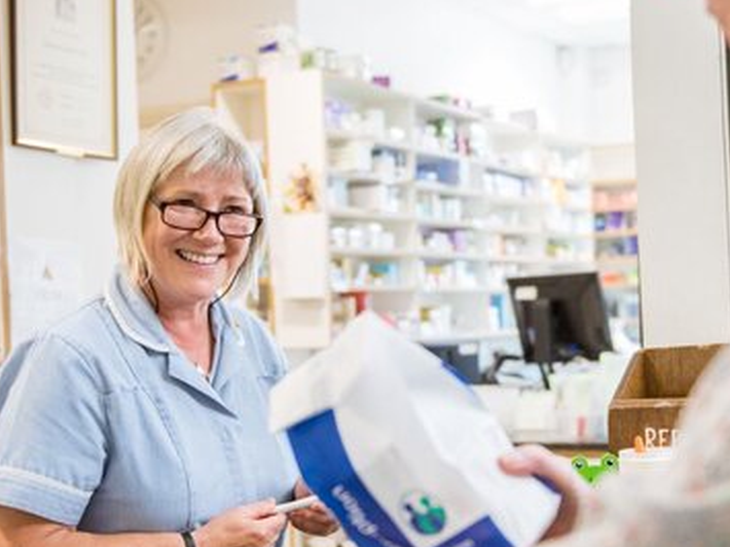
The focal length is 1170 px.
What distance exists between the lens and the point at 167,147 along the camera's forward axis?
211 centimetres

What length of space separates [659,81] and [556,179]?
7.73m

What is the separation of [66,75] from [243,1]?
3.36 m

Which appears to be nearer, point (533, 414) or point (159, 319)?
point (159, 319)

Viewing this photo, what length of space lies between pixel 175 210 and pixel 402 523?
1.21 metres

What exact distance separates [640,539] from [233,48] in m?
7.34

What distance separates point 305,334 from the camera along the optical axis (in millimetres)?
6933

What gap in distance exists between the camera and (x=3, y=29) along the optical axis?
431cm

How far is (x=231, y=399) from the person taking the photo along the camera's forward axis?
6.90 ft

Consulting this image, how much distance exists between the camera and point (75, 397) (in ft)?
6.09

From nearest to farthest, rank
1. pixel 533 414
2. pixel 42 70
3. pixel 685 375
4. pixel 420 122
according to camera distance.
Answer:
pixel 685 375 < pixel 533 414 < pixel 42 70 < pixel 420 122

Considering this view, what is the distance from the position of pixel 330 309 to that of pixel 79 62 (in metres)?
2.65

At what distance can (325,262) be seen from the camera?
6860mm

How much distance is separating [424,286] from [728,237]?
5.56 meters

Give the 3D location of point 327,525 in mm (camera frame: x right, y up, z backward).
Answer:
(-65, -447, -2066)

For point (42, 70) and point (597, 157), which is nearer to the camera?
point (42, 70)

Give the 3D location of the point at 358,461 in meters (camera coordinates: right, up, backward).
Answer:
(-0.01, -0.16, -0.99)

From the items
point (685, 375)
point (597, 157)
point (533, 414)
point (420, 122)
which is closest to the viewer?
point (685, 375)

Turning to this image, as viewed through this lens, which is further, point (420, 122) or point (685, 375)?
point (420, 122)

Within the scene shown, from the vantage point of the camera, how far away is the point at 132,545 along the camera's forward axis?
1.82 m

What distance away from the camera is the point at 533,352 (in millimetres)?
5476

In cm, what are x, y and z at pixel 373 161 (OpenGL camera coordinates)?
(6, 72, -753)

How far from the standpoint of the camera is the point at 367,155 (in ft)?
23.9
